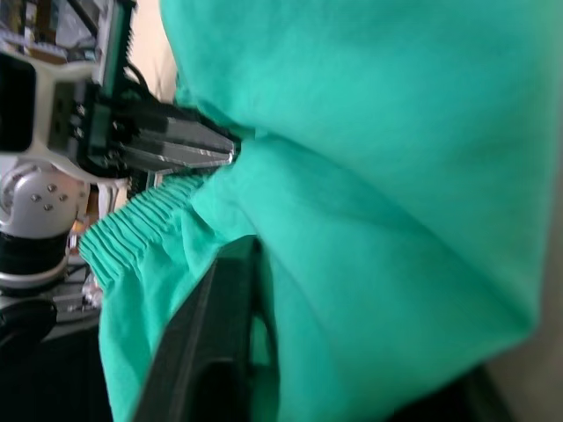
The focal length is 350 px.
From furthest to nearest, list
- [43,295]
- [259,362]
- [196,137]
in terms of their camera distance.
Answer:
[43,295] → [196,137] → [259,362]

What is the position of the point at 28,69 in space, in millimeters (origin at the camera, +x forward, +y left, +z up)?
(144, 107, 59)

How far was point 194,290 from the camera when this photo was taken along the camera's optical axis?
70 millimetres

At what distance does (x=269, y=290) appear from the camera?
7.2 centimetres

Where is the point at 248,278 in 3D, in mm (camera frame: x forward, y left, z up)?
(70, 7, -14)

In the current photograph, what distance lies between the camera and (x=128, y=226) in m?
0.150

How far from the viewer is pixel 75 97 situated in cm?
15.0

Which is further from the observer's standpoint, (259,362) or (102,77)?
(102,77)

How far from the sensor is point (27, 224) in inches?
9.61

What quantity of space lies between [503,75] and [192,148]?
10.3cm

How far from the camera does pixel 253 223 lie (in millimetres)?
90

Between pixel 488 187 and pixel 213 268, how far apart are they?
0.062m

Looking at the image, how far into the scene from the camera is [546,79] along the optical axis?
70 millimetres

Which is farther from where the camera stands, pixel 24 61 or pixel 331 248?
pixel 24 61

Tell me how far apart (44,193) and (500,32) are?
0.852ft

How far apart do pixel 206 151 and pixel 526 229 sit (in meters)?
0.103

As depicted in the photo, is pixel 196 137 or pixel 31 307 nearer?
pixel 196 137

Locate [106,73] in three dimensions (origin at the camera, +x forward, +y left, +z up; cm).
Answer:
(14.6, 7.5, 5.8)

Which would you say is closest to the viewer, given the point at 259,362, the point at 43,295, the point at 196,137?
the point at 259,362

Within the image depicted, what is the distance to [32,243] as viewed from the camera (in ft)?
0.864

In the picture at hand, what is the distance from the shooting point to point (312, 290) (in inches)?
2.58

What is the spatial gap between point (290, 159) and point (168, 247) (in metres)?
0.074
